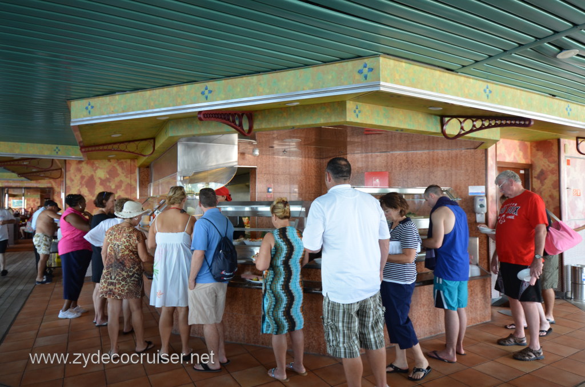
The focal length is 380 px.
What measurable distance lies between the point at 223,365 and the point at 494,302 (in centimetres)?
423

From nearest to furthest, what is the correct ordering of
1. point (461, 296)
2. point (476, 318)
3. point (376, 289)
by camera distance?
point (376, 289), point (461, 296), point (476, 318)

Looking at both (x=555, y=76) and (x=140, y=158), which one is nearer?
(x=555, y=76)

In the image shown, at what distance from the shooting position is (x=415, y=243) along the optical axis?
3057mm

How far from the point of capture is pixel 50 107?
523 centimetres

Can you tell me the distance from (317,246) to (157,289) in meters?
1.86

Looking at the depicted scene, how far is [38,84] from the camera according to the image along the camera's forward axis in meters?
4.21

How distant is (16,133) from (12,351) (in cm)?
499

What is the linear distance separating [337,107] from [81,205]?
11.8 ft

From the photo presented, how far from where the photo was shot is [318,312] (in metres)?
3.63

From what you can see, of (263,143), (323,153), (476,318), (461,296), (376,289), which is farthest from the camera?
(323,153)

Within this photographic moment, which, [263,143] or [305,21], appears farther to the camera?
[263,143]

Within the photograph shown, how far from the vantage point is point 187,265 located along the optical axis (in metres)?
3.51

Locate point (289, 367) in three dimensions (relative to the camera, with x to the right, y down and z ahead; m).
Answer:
(-0.03, 1.52, 3.31)

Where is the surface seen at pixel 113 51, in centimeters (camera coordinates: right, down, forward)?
(-154, -123, 328)

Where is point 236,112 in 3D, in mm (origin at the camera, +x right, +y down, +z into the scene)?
(-668, -960, 4508)

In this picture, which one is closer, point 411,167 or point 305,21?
point 305,21

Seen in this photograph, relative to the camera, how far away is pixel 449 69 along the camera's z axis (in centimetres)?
389

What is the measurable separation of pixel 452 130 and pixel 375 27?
284cm

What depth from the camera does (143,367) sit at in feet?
11.1

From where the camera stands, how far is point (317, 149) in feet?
24.3

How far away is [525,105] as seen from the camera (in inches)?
182

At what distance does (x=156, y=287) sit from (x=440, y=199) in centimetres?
273
